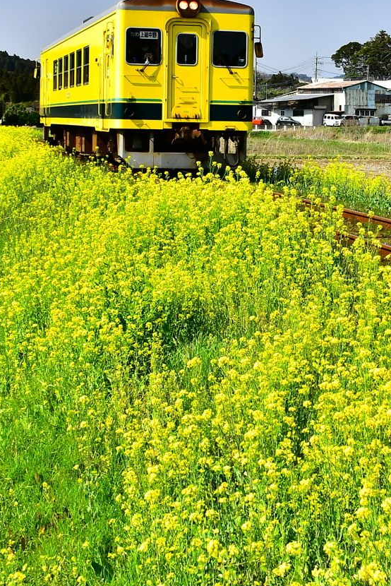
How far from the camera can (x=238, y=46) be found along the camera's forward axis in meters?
14.6

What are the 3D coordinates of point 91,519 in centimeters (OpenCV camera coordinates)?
(-49, 107, 431)

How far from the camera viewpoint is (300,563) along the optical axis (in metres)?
3.19

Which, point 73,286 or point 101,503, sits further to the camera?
point 73,286

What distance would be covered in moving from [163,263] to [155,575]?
4.88 m

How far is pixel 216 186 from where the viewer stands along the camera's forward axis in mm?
11417

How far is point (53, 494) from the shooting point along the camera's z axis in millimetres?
4648

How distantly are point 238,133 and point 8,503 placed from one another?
11116 millimetres

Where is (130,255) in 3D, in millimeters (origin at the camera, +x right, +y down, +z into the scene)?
(-575, -338, 7777)

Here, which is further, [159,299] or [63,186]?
[63,186]

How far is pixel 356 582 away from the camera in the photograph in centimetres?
311

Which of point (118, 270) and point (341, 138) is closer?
point (118, 270)

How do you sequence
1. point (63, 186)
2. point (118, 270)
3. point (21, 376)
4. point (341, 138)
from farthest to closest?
point (341, 138) → point (63, 186) → point (118, 270) → point (21, 376)

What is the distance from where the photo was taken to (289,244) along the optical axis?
8.24m

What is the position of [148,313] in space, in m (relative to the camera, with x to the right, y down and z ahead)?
(-0.34, 0.15, 6.43)

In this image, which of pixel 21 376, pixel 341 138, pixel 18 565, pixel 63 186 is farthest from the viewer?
pixel 341 138

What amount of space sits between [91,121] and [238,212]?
7.58m

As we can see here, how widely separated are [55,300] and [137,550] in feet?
12.6

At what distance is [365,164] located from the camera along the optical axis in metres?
26.7

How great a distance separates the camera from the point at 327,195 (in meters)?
14.0

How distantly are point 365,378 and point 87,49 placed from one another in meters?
13.6

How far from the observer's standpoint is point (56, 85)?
73.7 ft

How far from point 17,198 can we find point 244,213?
16.4 feet
